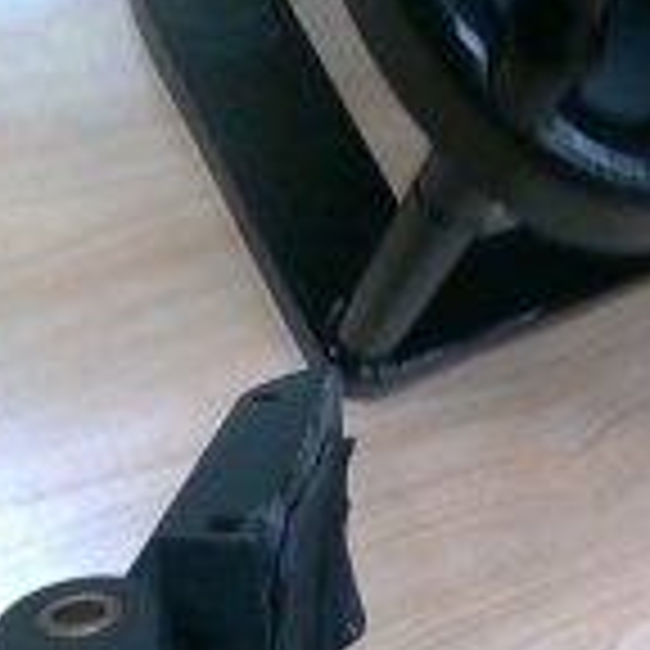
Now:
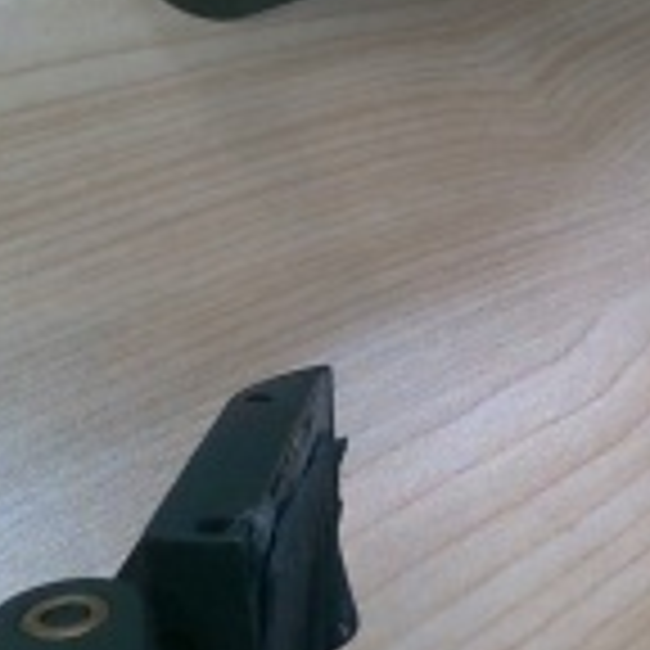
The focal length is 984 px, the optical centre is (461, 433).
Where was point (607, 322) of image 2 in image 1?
[624, 645]
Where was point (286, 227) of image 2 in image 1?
[397, 570]
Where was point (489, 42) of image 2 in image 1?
[555, 412]
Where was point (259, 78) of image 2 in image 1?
[385, 448]
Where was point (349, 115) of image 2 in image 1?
[448, 477]
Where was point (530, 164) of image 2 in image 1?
[577, 514]
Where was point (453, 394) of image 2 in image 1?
out of view
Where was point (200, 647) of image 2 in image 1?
on the gripper
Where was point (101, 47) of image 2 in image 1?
hidden
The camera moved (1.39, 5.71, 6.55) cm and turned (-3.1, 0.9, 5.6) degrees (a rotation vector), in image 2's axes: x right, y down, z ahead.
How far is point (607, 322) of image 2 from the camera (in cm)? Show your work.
Match in image 1: (624, 645)
Lens distortion: small
Corrected for the turn = (624, 645) rotated by (3.1, -0.9, -5.6) degrees = (624, 574)
Parallax in y = 574 - 322 = 252 px
Pixels from centre = 574 - 433 = 141 px
Depth = (focal length * move down - pixels from centre * move ahead) / parallax = (984 * 5.71 - 141 * 6.55) / 252 = (5618.64 - 923.55) / 252 = 4695.09 / 252 = 18.6 cm
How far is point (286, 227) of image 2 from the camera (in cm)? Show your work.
Match in image 1: (397, 570)
Lens distortion: small
Corrected for the turn = (397, 570) rotated by (3.1, -0.9, -5.6) degrees = (393, 523)
Parallax in y = 523 - 227 = 296 px
Pixels from centre = 523 - 433 = 90 px
Depth = (focal length * move down - pixels from centre * move ahead) / parallax = (984 * 5.71 - 90 * 6.55) / 296 = (5618.64 - 589.5) / 296 = 5029.14 / 296 = 17.0 cm
